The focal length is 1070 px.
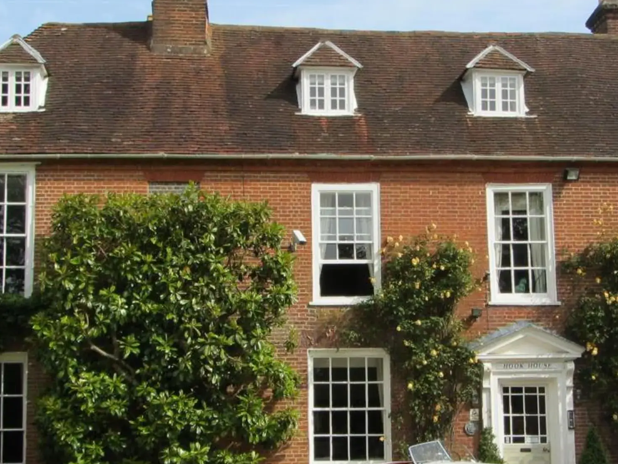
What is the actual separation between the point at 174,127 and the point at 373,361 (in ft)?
17.2

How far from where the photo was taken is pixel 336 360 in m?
17.6

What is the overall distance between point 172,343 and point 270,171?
3.61 metres

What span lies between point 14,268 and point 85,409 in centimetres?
318

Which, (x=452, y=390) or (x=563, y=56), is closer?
(x=452, y=390)

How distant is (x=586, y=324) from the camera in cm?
1736

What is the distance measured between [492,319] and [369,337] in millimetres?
2094

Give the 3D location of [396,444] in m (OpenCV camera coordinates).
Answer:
(1.42, 3.46, 17.24)

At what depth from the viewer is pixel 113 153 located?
17687 millimetres

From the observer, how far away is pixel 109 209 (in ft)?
53.5

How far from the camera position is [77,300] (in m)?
15.8

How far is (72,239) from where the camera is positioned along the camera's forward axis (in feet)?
53.3

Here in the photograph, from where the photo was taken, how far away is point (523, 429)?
17.5m

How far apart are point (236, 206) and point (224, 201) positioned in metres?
0.29

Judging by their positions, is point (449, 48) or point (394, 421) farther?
point (449, 48)

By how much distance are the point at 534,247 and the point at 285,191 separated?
438cm

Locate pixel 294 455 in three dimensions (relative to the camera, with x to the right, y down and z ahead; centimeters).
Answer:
(-23, 358, 1711)

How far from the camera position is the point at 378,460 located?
57.0ft

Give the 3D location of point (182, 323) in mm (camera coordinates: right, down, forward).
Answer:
(-1870, 1358, 15916)

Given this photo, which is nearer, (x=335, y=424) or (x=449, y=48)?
(x=335, y=424)

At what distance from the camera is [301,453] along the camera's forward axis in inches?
674
